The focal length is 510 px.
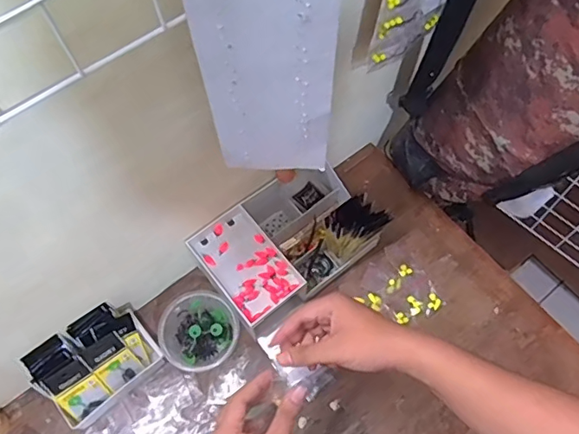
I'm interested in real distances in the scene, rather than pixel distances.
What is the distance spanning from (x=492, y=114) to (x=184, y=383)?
50.9 cm

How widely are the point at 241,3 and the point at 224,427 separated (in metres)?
0.395

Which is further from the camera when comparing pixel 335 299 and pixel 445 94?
pixel 445 94

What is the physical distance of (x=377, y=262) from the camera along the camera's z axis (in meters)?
0.750

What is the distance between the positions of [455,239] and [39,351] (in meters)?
0.591

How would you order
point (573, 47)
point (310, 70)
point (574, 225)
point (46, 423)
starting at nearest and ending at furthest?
point (310, 70) < point (573, 47) < point (46, 423) < point (574, 225)

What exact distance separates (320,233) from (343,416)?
24.9 cm

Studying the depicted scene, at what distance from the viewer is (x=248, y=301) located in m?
0.651

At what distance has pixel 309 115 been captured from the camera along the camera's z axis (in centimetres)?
43.1

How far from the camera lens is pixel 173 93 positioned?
0.435m

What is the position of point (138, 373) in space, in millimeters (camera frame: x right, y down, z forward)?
(-199, 208, 680)

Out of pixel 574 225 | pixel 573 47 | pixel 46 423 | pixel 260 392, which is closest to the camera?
pixel 573 47

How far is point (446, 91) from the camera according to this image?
0.668m

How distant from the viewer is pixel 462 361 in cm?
48.8

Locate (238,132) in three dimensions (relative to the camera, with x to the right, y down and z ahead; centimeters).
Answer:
(-4.5, -7.4, 45.2)

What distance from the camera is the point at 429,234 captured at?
2.555ft

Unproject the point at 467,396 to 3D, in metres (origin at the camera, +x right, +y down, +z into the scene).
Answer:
(0.165, 0.166, 0.476)

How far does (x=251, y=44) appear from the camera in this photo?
0.356 metres

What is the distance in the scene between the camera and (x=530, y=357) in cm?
70.8

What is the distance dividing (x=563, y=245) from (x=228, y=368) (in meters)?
0.734

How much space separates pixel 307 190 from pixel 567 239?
1.987 feet

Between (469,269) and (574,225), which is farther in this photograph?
(574,225)
